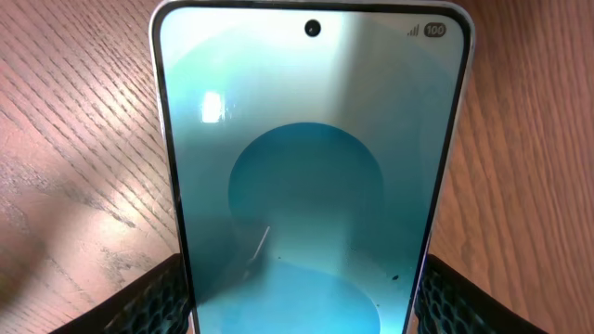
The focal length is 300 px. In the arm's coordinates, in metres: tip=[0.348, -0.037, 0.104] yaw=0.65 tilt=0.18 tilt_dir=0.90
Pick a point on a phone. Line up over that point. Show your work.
Phone: at (310, 88)
Spot straight below the gripper: (296, 274)
Offset right in the picture ≈ 0.001 m
Offset up in the picture ≈ 0.058 m
Picture right, in the arm's axes = (cos(yaw), sin(yaw)) = (cos(0.65), sin(0.65)) = (0.796, 0.605)
Picture up, in the arm's axes = (-sin(yaw), cos(yaw)) = (-0.605, 0.796)
Move = offset right × picture right + offset up × picture up = 0.001 × (0.796, 0.605) + 0.058 × (-0.605, 0.796) = (-0.034, 0.047) m
New position = tip + move = (0.348, -0.037) + (-0.034, 0.047) = (0.314, 0.010) m
Distance to move = √((-0.034)² + 0.047²) = 0.058 m
Lined up to begin with (within 0.02 m)? 0.058 ≥ 0.02, so no
